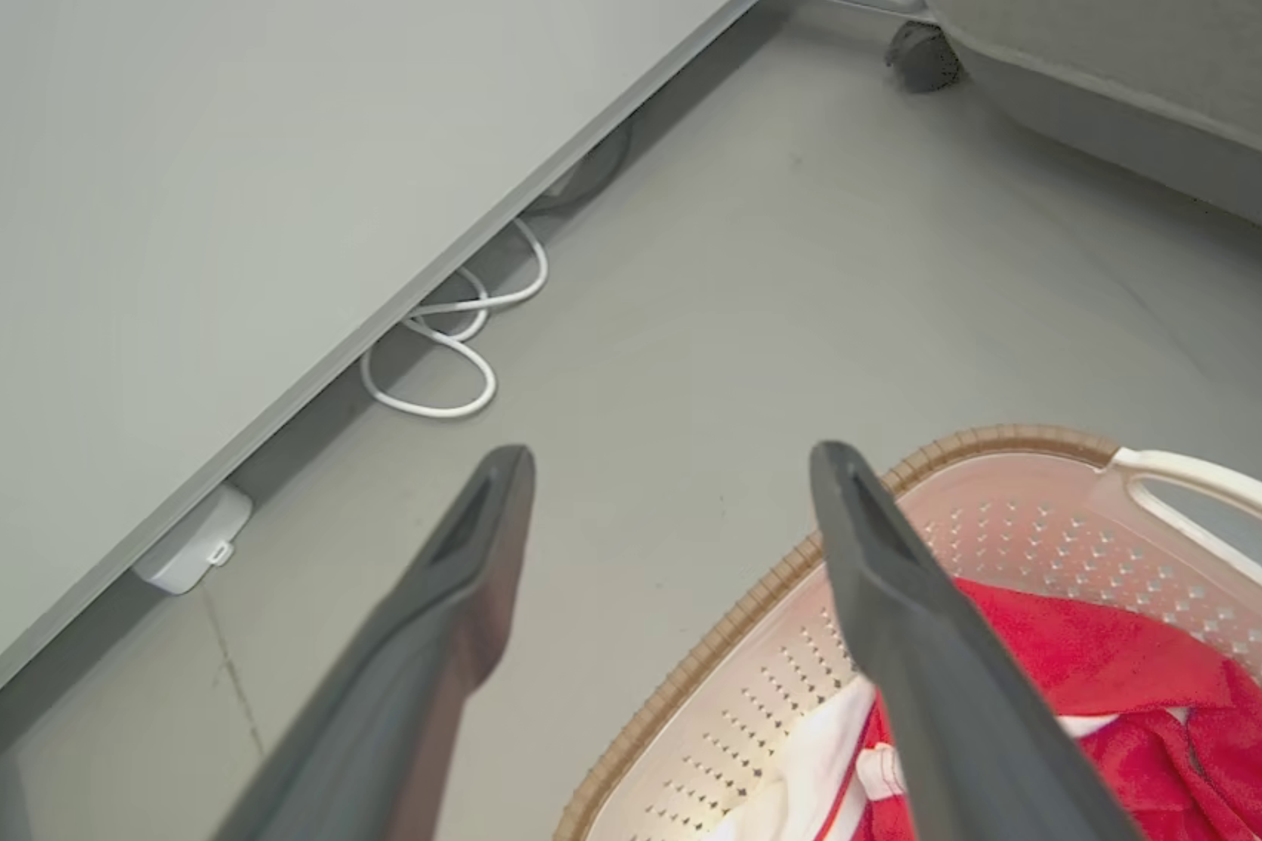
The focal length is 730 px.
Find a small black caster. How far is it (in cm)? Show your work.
Location: (925, 62)
Opposite edges: (902, 24), (937, 89)
Apparent size = sqrt((937 - 902)^2 + (89 - 24)^2) = 74 px
Physical size: about 6.6 cm
Distance = focal length * physical size / apparent size = 730 * 6.6 / 74 = 65.1 cm
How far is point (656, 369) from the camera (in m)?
0.57
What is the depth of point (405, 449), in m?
0.60
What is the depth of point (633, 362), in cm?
57.8
